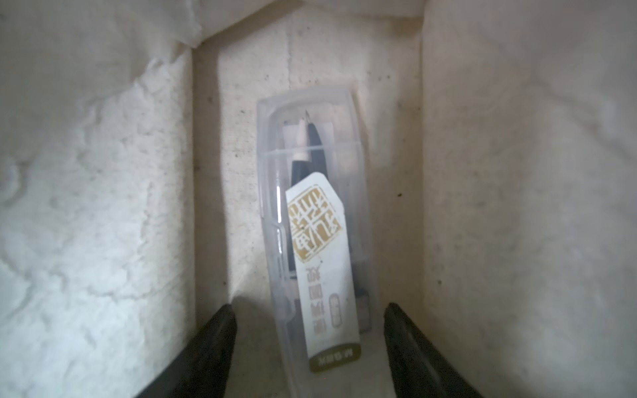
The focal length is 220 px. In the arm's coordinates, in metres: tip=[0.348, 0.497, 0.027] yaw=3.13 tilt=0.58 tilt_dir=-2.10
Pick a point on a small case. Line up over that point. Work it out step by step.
Small case: pixel (310, 161)
Spot straight below the gripper: (312, 320)
Error right in the picture ≈ -0.001 m
Error up in the picture ≈ 0.064 m
Picture right, in the arm's axes = (cos(yaw), sin(yaw)) = (cos(3.13), sin(3.13)) = (-1.000, 0.012)
Picture up, in the arm's axes = (-sin(yaw), cos(yaw)) = (-0.012, -1.000)
Move = error right × picture right + error up × picture up = -0.001 × (-1.000, 0.012) + 0.064 × (-0.012, -1.000) = (0.000, -0.064) m
Goal = tip + move = (0.348, 0.497) + (0.000, -0.064) = (0.348, 0.433) m
Length of the move = √(0.000² + (-0.064)²) = 0.064 m
Lined up before moving (within 0.02 m)? 0.064 ≥ 0.02, so no
